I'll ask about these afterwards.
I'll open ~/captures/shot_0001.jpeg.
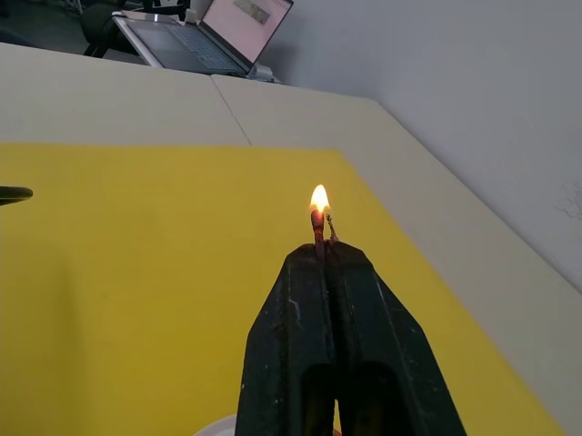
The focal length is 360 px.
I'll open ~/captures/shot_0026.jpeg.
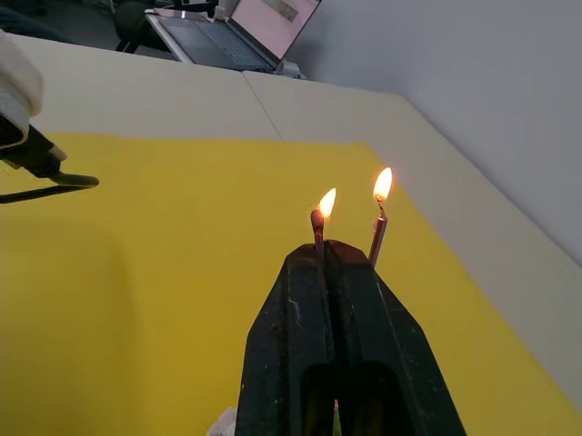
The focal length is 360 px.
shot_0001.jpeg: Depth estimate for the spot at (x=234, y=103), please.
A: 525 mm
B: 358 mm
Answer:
A
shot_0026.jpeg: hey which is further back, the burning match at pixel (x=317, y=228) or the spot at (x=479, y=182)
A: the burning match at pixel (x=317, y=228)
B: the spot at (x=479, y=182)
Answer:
B
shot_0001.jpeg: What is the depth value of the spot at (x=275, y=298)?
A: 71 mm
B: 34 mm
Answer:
A
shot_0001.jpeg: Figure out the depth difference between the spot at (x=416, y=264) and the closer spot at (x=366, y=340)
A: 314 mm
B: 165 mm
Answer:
A
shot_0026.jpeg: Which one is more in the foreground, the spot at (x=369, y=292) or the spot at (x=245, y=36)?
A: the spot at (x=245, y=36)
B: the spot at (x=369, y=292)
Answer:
B
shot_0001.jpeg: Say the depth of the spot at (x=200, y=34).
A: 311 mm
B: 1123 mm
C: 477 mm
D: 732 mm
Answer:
B
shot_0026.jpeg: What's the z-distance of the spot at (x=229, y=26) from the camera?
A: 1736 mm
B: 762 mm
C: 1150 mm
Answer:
C
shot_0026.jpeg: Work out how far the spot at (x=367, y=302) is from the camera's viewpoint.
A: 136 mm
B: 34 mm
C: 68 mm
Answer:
C
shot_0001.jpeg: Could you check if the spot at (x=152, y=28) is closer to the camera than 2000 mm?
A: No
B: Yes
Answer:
B
